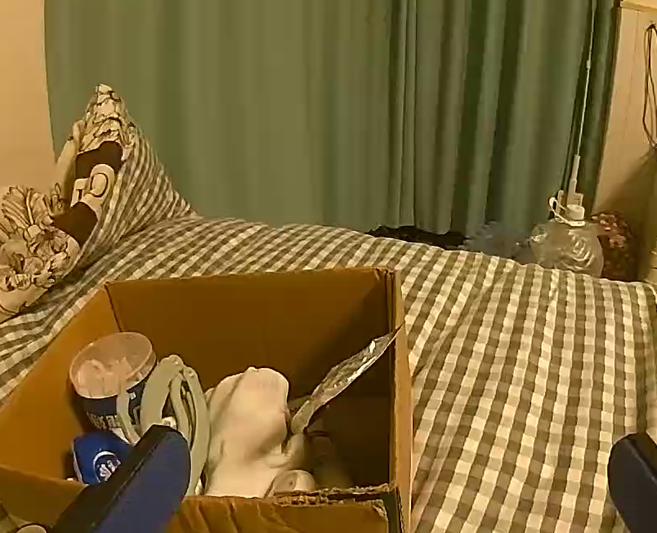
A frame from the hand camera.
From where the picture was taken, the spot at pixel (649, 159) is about 165.3cm away.
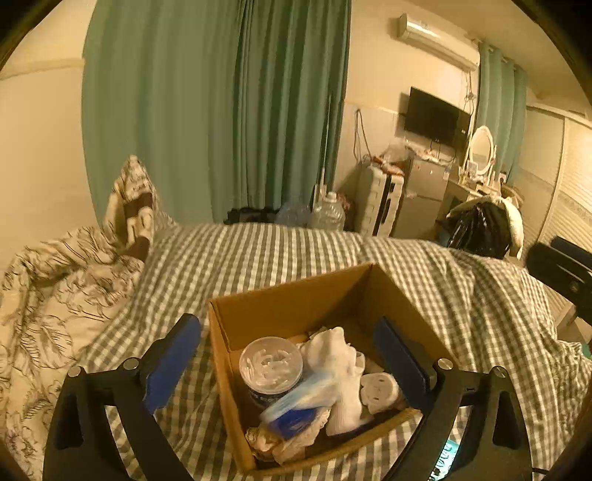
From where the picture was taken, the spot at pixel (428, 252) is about 46.3cm away.
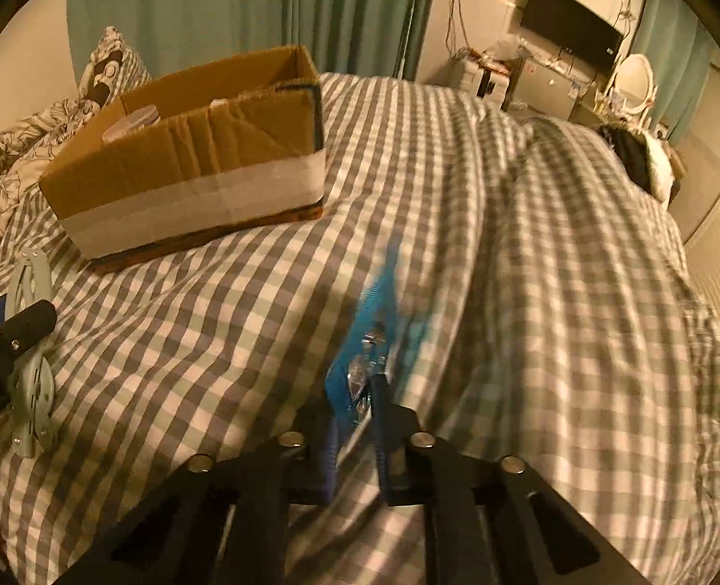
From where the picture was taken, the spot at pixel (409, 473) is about 6.6cm away.
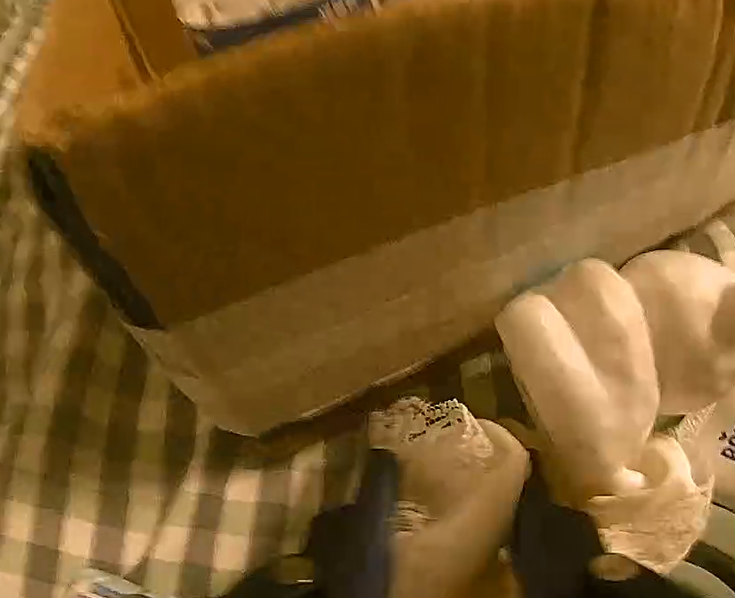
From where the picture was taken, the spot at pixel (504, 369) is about 14.6cm away.
